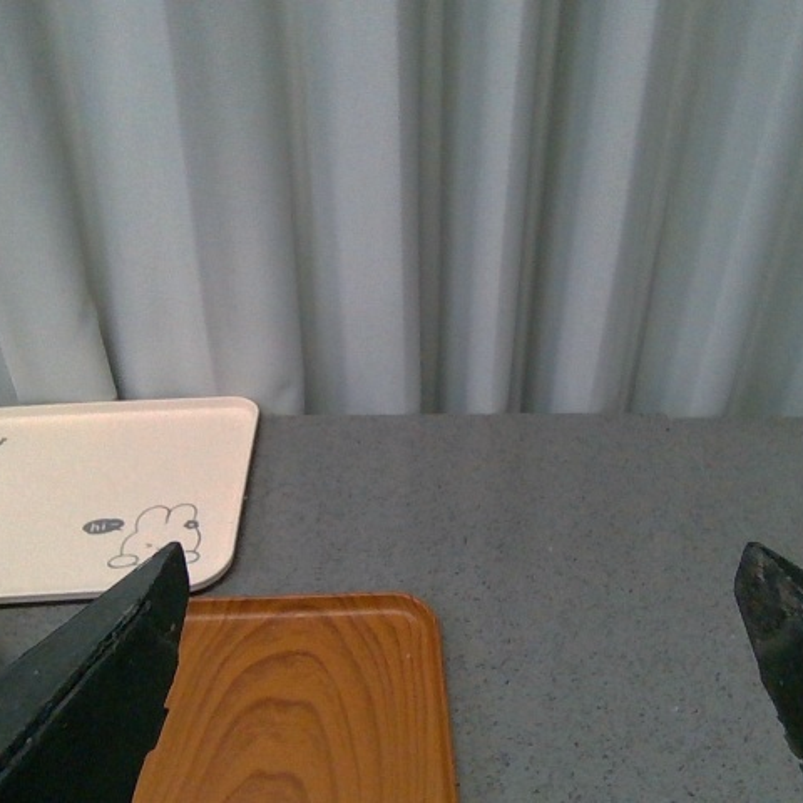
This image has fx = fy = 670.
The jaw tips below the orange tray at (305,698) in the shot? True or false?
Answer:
false
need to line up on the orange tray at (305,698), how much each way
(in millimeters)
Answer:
left: 62, then down: 279
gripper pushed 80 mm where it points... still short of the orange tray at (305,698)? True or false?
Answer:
true
